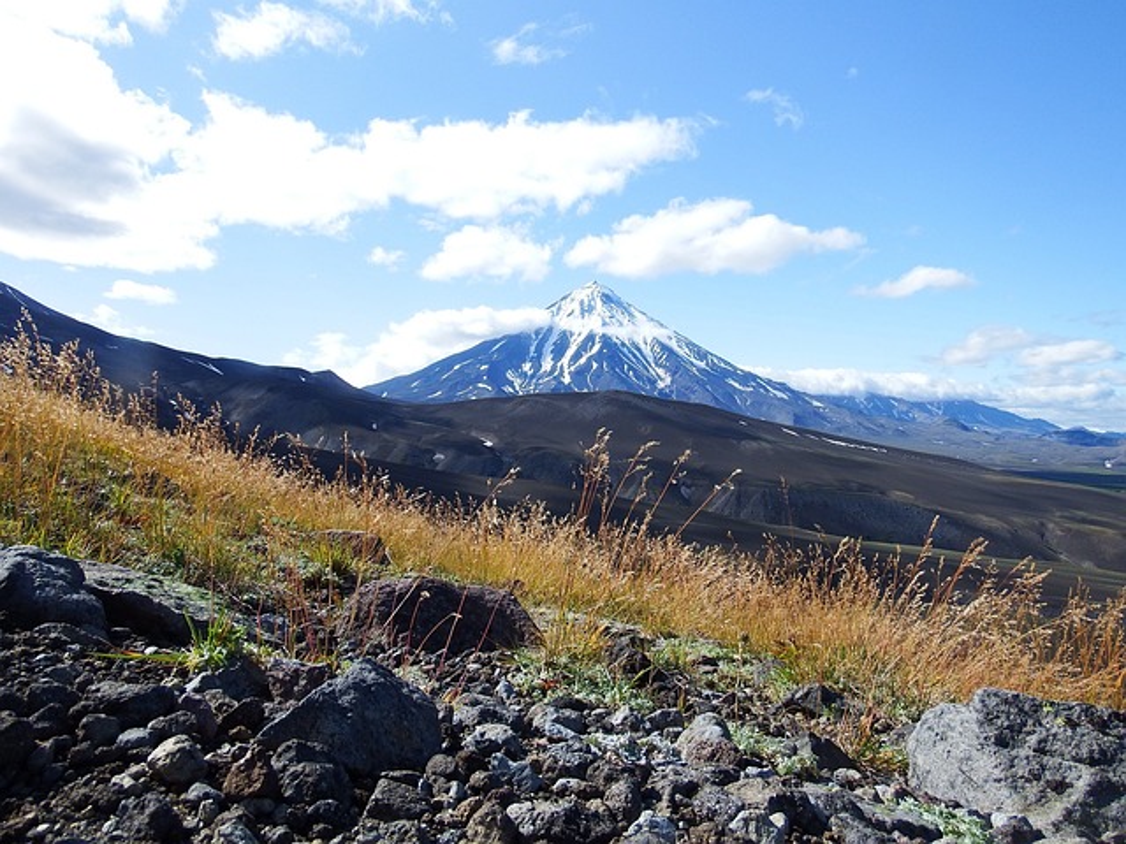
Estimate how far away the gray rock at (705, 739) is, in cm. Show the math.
Endpoints: (676, 747), (738, 747)
Actual size ≈ 24.9 cm
Size in the image = 738 − 676 = 62 px
Focal length ≈ 780 px
Depth = focal length × actual size ÷ size in the image = 780 × 24.9 ÷ 62 = 313.3 cm
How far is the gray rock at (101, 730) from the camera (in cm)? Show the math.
Endpoints: (76, 730), (121, 730)
Actual size ≈ 13.4 cm
Size in the image = 121 − 76 = 45 px
Depth = focal length × actual size ÷ size in the image = 780 × 13.4 ÷ 45 = 232.3 cm
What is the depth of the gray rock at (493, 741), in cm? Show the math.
Endpoints: (463, 739), (521, 743)
Actual size ≈ 20.8 cm
Size in the image = √((521 − 463)² + (743 − 739)²) = 58 px
Depth = focal length × actual size ÷ size in the image = 780 × 20.8 ÷ 58 = 279.7 cm
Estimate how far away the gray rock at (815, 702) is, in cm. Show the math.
Endpoints: (780, 703), (844, 703)
Actual size ≈ 34.9 cm
Size in the image = 844 − 780 = 64 px
Depth = focal length × actual size ÷ size in the image = 780 × 34.9 ÷ 64 = 425.3 cm
